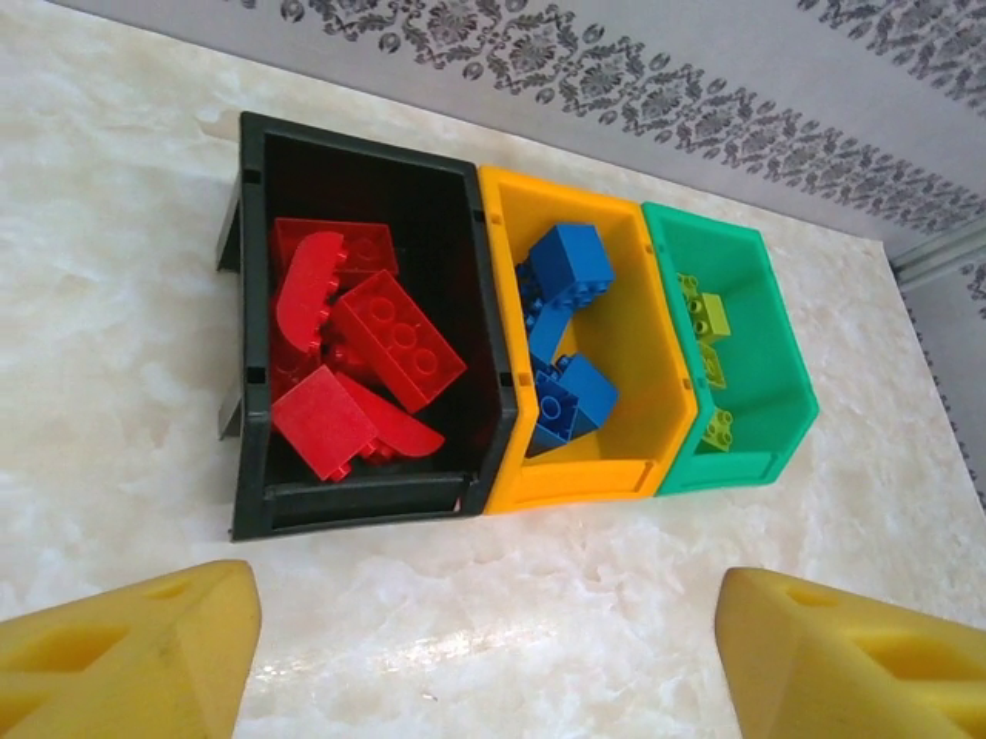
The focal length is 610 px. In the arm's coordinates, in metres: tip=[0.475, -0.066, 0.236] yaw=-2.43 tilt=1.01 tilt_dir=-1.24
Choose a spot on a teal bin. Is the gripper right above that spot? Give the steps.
Teal bin: pixel (768, 396)
Spot straight below the gripper: (232, 638)
Error right in the image: about 0.321 m
Error up in the image: about 0.163 m
Image right, in the arm's axes = (cos(yaw), sin(yaw)) = (cos(-2.43), sin(-2.43)) = (-0.757, -0.653)
Image up, in the arm's axes = (-sin(yaw), cos(yaw)) = (0.653, -0.757)
Move = error right * image right + error up * image up = 0.321 * (-0.757, -0.653) + 0.163 * (0.653, -0.757) = (-0.137, -0.333) m
New position = tip + move = (0.475, -0.066) + (-0.137, -0.333) = (0.338, -0.399) m
Length of the move = sqrt((-0.137)^2 + (-0.333)^2) = 0.360 m
Lined up (within 0.02 m)? 0.360 >= 0.02, so no
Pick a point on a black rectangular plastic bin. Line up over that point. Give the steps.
Black rectangular plastic bin: pixel (299, 170)
Spot straight below the gripper: (232, 638)
Error right in the image: about -0.017 m, after correcting for the viewing angle (in raw pixels, the point is right of the landing spot)
Error up in the image: about 0.206 m
Image right, in the arm's axes = (cos(yaw), sin(yaw)) = (cos(-2.43), sin(-2.43)) = (-0.757, -0.653)
Image up, in the arm's axes = (-sin(yaw), cos(yaw)) = (0.653, -0.757)
Move = error right * image right + error up * image up = -0.017 * (-0.757, -0.653) + 0.206 * (0.653, -0.757) = (0.147, -0.145) m
New position = tip + move = (0.475, -0.066) + (0.147, -0.145) = (0.622, -0.211) m
Length of the move = sqrt(0.147^2 + (-0.145)^2) = 0.206 m
Already lined up (within 0.02 m)? 0.206 >= 0.02, so no
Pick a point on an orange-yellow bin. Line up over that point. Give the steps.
Orange-yellow bin: pixel (624, 331)
Spot straight below the gripper: (232, 638)
Error right in the image: about 0.192 m
Error up in the image: about 0.179 m
Image right, in the arm's axes = (cos(yaw), sin(yaw)) = (cos(-2.43), sin(-2.43)) = (-0.757, -0.653)
Image up, in the arm's axes = (-sin(yaw), cos(yaw)) = (0.653, -0.757)
Move = error right * image right + error up * image up = 0.192 * (-0.757, -0.653) + 0.179 * (0.653, -0.757) = (-0.028, -0.261) m
New position = tip + move = (0.475, -0.066) + (-0.028, -0.261) = (0.447, -0.327) m
Length of the move = sqrt((-0.028)^2 + (-0.261)^2) = 0.262 m
Already lined up (within 0.02 m)? 0.262 >= 0.02, so no
